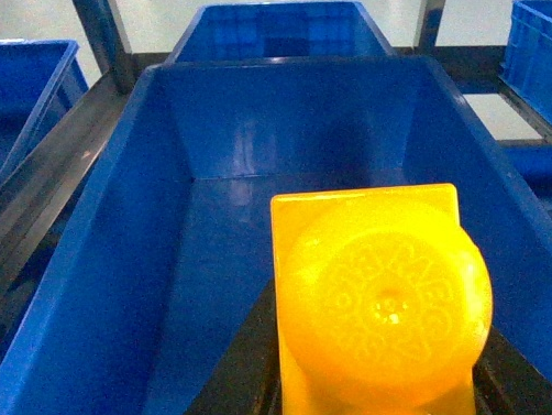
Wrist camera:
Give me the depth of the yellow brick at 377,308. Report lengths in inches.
2.4 inches
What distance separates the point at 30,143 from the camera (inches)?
33.7 inches
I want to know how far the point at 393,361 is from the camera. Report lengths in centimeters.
6.1 centimeters
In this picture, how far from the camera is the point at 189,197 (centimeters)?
62.6 centimeters
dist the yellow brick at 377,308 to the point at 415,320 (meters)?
0.006 meters
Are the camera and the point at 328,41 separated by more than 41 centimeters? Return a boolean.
true
